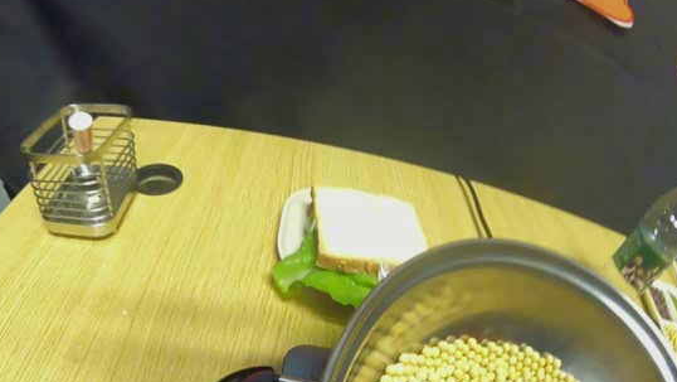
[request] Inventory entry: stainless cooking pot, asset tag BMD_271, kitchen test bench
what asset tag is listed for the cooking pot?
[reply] BMD_271
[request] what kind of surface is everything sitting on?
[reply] A light wood-grain tabletop with a curved edge.
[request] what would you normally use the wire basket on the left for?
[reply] holding small items or utensils
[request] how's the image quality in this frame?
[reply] It's a bit soft and low-res, with the top of the bread looking washed out.
[request] What depth would a depth sensor at the camera report for pixel [488, 252] (centimeters)? Digits only.
[reply] 20.5
